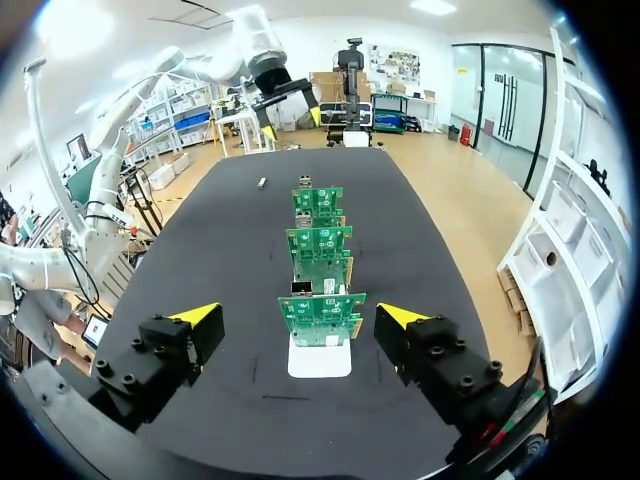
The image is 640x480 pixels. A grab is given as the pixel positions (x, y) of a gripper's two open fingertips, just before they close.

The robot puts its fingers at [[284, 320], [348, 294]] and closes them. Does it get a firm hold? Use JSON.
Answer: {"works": false, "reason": "slips"}

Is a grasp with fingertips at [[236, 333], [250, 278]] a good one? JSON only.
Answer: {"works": false, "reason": "misses"}

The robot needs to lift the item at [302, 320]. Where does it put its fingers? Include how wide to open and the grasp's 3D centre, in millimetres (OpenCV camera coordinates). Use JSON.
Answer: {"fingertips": [[274, 304], [374, 317]], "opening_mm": 84, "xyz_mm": [13, 64, 163]}

